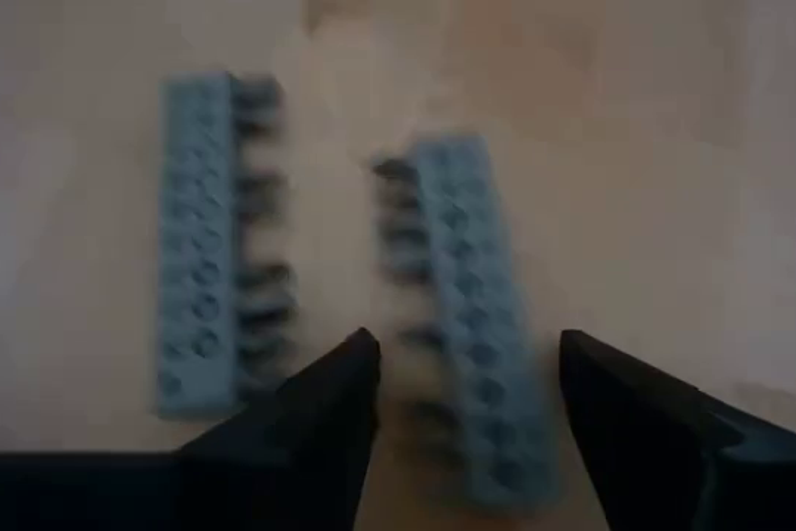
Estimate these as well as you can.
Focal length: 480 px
What distance along the pointing axis separates the jaws from the grey bit holder strip at 441,233? I need it in cm. 0.9 cm
which way in the cam pic up or down so the jaws face the grey bit holder strip at 441,233 Up
